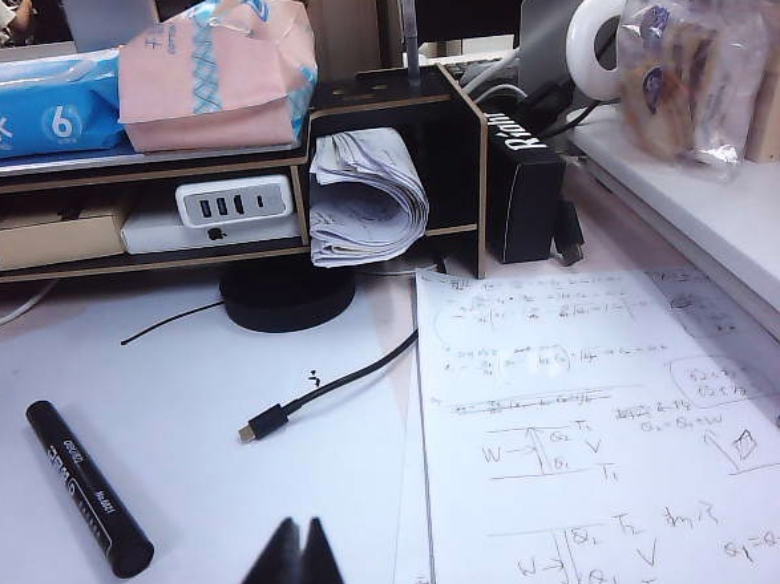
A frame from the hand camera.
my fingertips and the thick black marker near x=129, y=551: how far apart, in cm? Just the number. 20.0
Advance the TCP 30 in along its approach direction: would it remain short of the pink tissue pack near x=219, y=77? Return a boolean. False
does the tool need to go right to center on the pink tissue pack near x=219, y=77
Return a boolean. False
